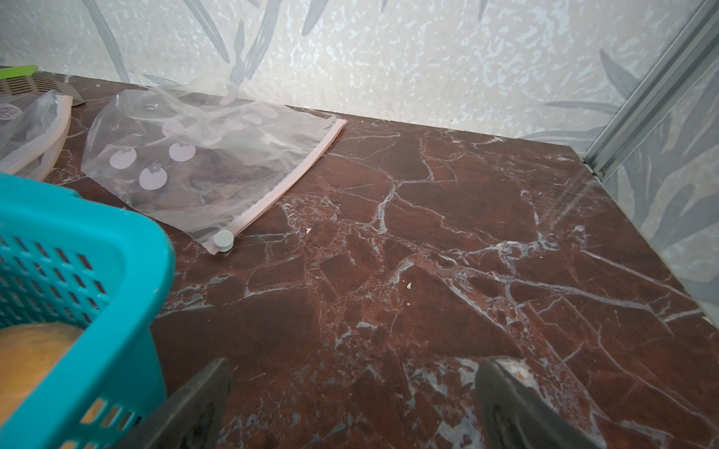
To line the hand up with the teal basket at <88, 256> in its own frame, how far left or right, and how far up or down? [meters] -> left: 0.108 m, then up: 0.032 m
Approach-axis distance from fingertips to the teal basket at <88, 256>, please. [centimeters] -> roughly 2.3 cm
